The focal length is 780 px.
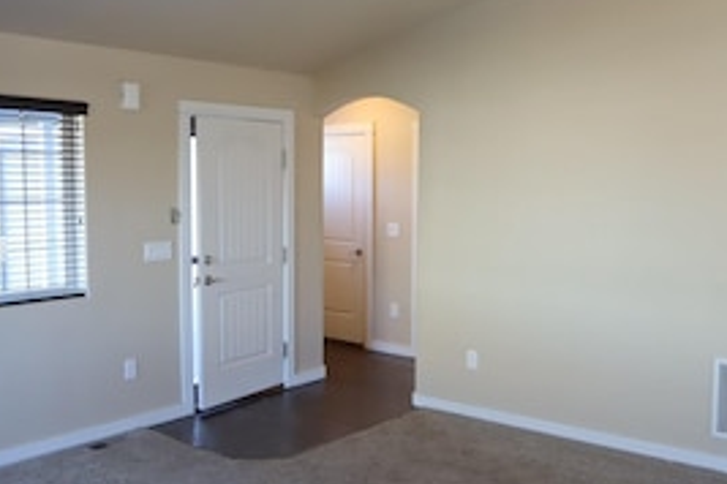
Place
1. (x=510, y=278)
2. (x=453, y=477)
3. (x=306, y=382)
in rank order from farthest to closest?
(x=306, y=382), (x=510, y=278), (x=453, y=477)

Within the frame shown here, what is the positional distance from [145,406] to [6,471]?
0.97 m

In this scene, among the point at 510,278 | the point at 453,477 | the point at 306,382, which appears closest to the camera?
the point at 453,477

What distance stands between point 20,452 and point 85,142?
1743 mm

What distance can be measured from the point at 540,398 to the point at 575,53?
2062 mm

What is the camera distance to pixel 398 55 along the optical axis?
17.1 feet

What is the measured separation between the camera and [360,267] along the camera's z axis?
7079 mm

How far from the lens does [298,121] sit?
565cm

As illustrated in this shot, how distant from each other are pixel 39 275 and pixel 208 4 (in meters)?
1.75

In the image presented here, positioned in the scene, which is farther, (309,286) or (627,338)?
(309,286)

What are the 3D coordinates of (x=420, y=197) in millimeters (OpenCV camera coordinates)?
(366, -299, 5174)

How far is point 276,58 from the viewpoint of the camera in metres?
5.13

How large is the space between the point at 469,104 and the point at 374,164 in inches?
82.7

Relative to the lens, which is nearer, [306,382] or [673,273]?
[673,273]

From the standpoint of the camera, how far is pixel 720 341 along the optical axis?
4.21 metres

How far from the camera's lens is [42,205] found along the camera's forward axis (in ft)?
13.8

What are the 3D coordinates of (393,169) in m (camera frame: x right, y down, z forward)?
(0.25, -0.64, 6.86)

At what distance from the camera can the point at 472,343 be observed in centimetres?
506

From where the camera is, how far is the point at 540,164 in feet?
15.4

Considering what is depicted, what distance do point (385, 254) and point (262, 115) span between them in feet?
6.84

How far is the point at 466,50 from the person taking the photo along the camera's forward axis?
193 inches

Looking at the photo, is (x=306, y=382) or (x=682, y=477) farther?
(x=306, y=382)

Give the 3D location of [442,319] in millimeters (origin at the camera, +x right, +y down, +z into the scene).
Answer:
(508, 510, 5166)
